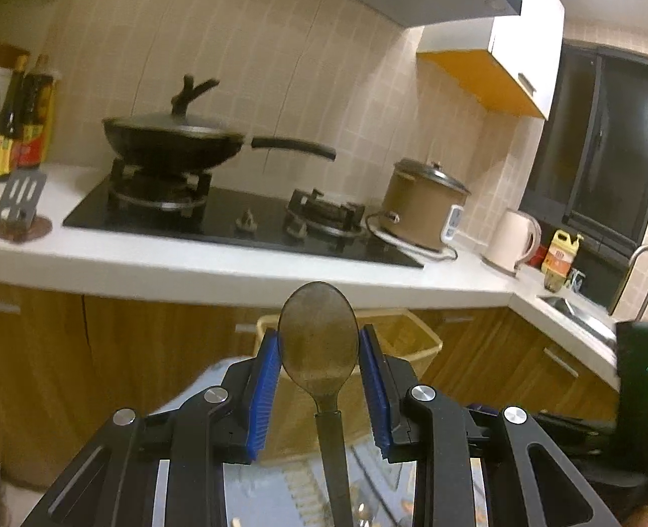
Given 200cm, is pixel x=484, y=329 nearer the camera than that?
yes
Which one is more distant from the lens: pixel x=233, y=83 or pixel x=298, y=457? Answer in a sentence.
Of the pair pixel x=233, y=83 and pixel x=298, y=457, the one farther out is pixel x=233, y=83.
Estimate the distance between the camera and pixel x=422, y=461. Give it in centimetres. Tell me briefly.
The camera sees pixel x=422, y=461 at a depth of 6.2cm.
Depth to pixel x=313, y=211, please. Give it in centimetres. Tell me briefly.
Pixel x=313, y=211 appears at a camera distance of 75.5cm.
How far does pixel x=353, y=65 lie from the point of view of this shot? Give it in centimetres. Tell me briefly.
The camera depth at pixel x=353, y=65 is 89.6cm.
Pixel x=233, y=83 is how far from pixel x=422, y=461? Give it in centimetres. Tell me briefly.
Taking depth into account, pixel x=422, y=461 and pixel x=233, y=83 are 95.8cm apart.
Check whether the distance from the camera to pixel x=514, y=390 is below 30cm.
no
